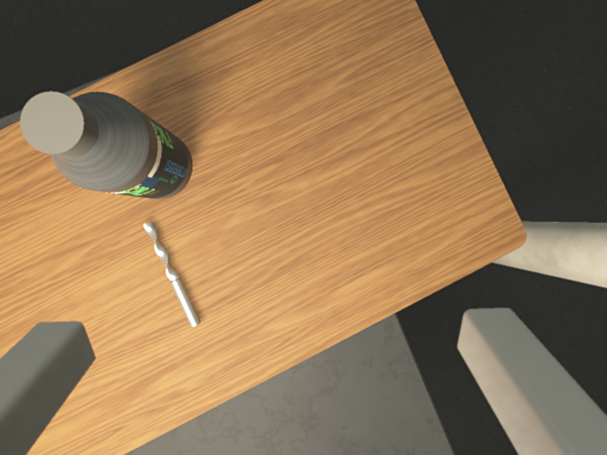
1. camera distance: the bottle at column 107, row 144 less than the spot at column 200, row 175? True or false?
true
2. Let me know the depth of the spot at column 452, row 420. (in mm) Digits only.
1170
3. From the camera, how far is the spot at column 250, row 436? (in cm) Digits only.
30.9
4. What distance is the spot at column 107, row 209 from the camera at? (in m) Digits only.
0.298
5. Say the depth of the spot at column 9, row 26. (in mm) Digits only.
1075
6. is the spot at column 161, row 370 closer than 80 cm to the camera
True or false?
true
